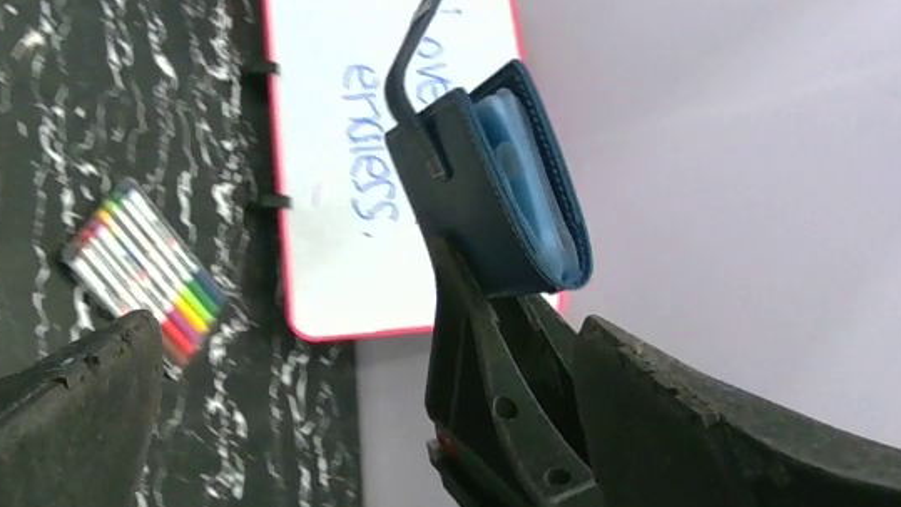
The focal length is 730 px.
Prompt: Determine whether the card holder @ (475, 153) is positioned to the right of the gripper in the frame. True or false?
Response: True.

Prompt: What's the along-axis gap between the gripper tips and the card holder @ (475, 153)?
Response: 9.1 cm.

